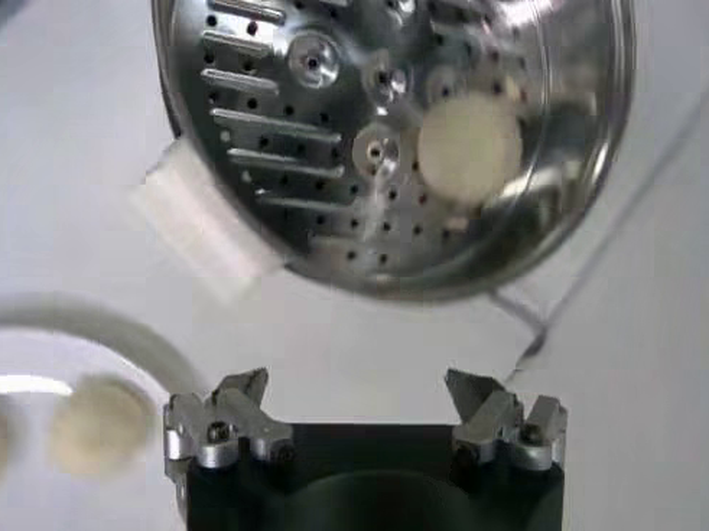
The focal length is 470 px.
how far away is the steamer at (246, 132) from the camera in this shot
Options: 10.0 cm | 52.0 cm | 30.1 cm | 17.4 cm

30.1 cm

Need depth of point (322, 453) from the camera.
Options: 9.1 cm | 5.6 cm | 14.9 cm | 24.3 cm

14.9 cm

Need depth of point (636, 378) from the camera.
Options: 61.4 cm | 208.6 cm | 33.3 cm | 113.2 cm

61.4 cm

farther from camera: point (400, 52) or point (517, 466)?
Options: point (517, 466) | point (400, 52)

point (400, 52)

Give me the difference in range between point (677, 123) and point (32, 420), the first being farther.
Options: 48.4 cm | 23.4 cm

23.4 cm

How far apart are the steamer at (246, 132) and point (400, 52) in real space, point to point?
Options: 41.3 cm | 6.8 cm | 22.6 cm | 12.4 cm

12.4 cm

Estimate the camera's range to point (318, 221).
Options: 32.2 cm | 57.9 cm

32.2 cm

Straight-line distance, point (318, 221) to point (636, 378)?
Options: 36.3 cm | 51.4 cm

51.4 cm

